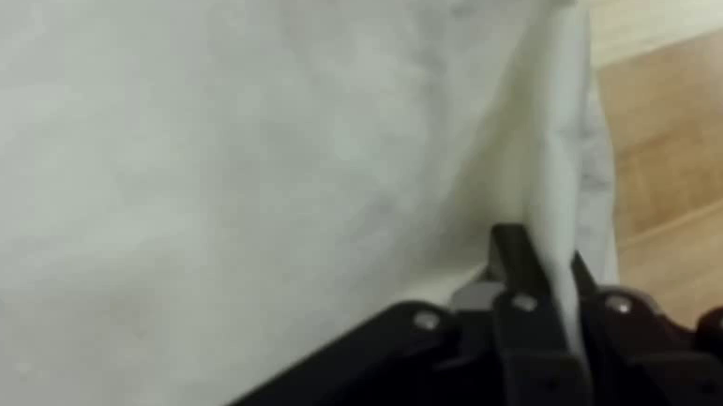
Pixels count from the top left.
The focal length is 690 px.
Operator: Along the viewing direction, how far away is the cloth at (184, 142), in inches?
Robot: Around 7.6 inches
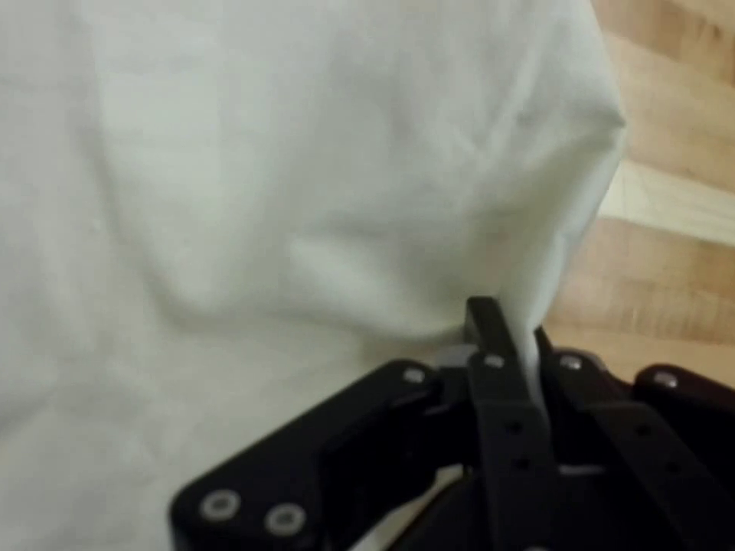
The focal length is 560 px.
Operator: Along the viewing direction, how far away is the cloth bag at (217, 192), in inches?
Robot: Around 7.6 inches
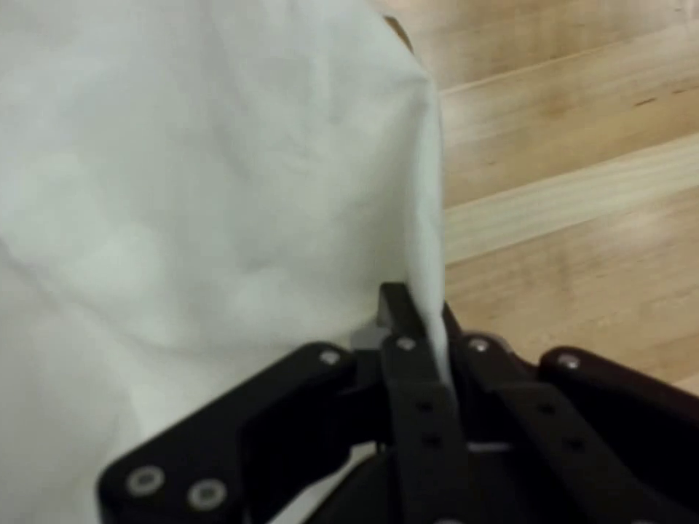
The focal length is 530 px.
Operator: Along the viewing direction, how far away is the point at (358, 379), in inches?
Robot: Around 4.8 inches
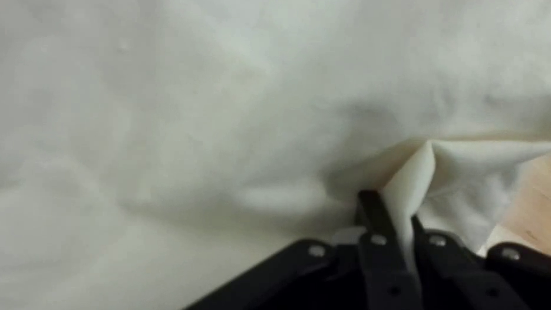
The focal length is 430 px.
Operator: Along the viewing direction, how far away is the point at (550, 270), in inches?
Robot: Around 4.2 inches
